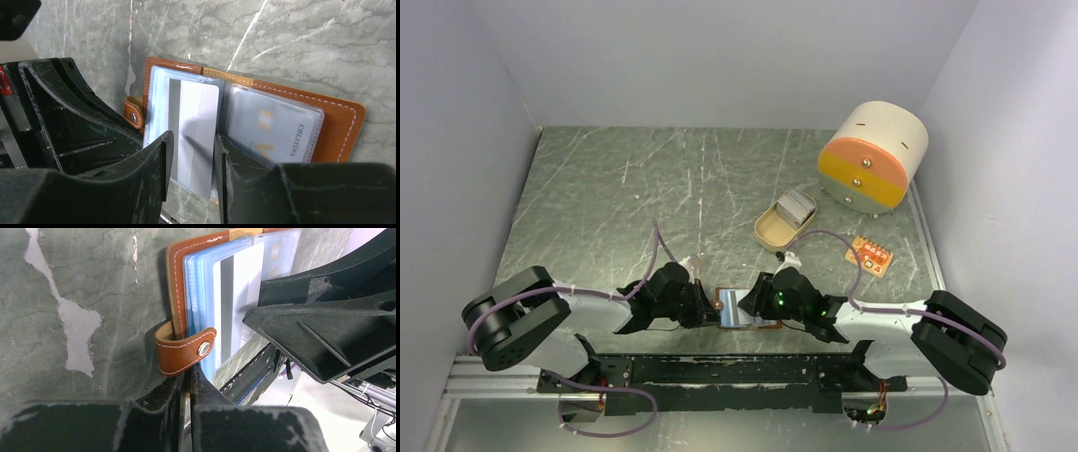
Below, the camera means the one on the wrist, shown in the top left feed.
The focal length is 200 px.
Prompt: aligned with the card @ x=196, y=112 within 0.031 m? True or false?
Response: True

Prompt: The gripper must shift which way to line up with the open holder @ x=336, y=117, left or right?
Response: right

Prompt: How much farther forward along the gripper's pointing direction is the card @ x=196, y=112 than the fingertips? Use m. Digits only.
Response: 0.011

Prompt: Let me know the depth of the open holder @ x=336, y=117. Use m. Digits only.
Response: 0.102

